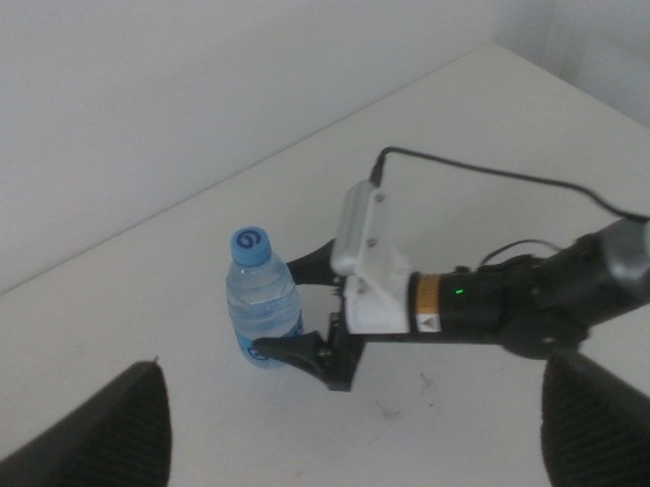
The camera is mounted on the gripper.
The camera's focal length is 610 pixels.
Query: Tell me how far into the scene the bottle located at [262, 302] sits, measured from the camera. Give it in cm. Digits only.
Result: 52.2
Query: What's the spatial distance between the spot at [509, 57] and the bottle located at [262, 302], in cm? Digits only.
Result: 59.2
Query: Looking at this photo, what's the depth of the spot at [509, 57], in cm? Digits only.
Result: 89.8
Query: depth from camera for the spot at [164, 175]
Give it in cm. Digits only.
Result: 71.8
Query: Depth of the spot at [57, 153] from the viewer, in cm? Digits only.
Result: 61.5
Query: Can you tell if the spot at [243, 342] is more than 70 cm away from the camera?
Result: No.
